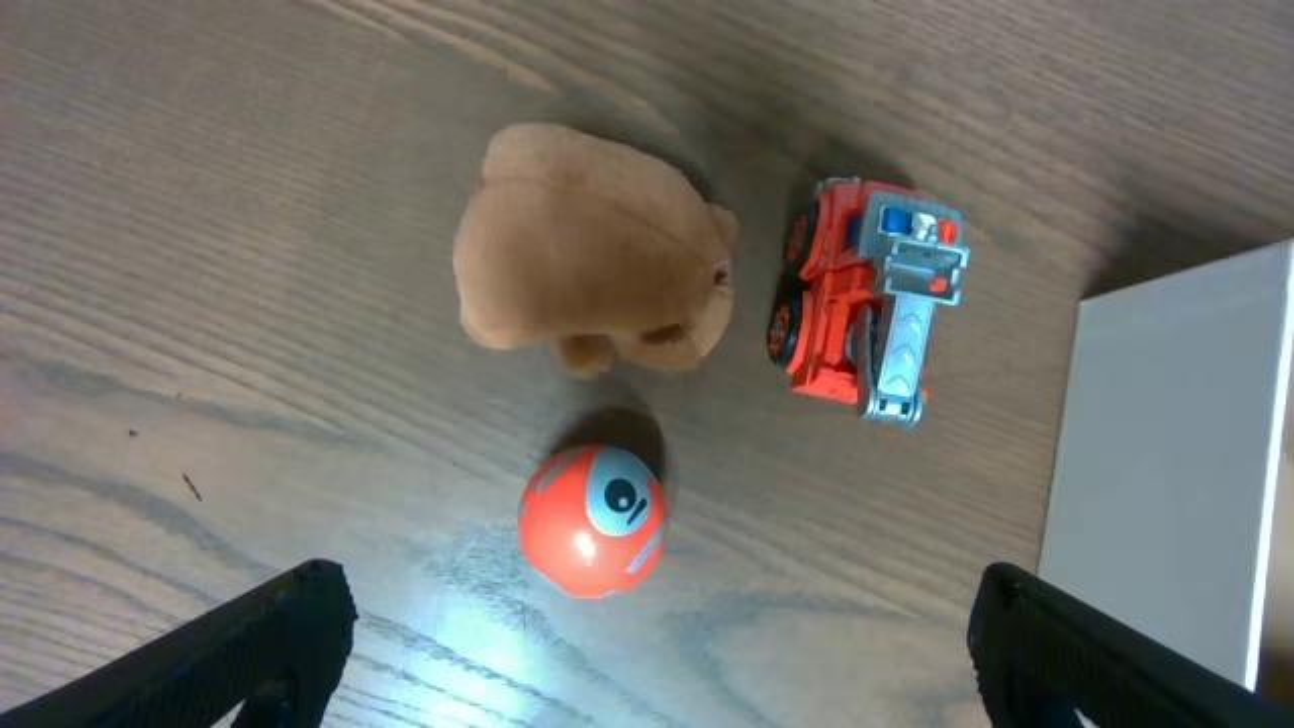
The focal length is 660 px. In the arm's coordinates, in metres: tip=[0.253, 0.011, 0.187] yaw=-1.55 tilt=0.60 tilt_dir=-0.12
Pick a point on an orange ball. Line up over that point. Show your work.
Orange ball: pixel (591, 518)
Going straight down, the gripper lands at: (610, 511)
Gap right in the picture ≈ -0.007 m
Gap up in the picture ≈ -0.003 m
Picture right, in the arm's axes = (cos(yaw), sin(yaw)) = (cos(-1.55), sin(-1.55)) = (0.021, -1.000)
Picture up, in the arm's axes = (-sin(yaw), cos(yaw)) = (1.000, 0.021)
Move = gap right × picture right + gap up × picture up = -0.007 × (0.021, -1.000) + (-0.003) × (1.000, 0.021) = (-0.003, 0.007) m
Target = tip + move = (0.253, 0.011) + (-0.003, 0.007) = (0.250, 0.018) m
Distance to move = √((-0.003)² + 0.007²) = 0.008 m
Already lined up (within 0.02 m)? 0.008 < 0.02, so yes
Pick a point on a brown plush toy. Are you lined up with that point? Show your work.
Brown plush toy: pixel (595, 241)
Going straight down, the gripper lands at: (610, 511)
Gap right in the picture ≈ -0.008 m
Gap up in the picture ≈ 0.088 m
Picture right, in the arm's axes = (cos(yaw), sin(yaw)) = (cos(-1.55), sin(-1.55)) = (0.021, -1.000)
Picture up, in the arm's axes = (-sin(yaw), cos(yaw)) = (1.000, 0.021)
Move = gap right × picture right + gap up × picture up = -0.008 × (0.021, -1.000) + 0.088 × (1.000, 0.021) = (0.088, 0.010) m
Target = tip + move = (0.253, 0.011) + (0.088, 0.010) = (0.341, 0.021) m
Distance to move = √(0.088² + 0.010²) = 0.089 m
Lined up (within 0.02 m)? 0.089 ≥ 0.02, so no
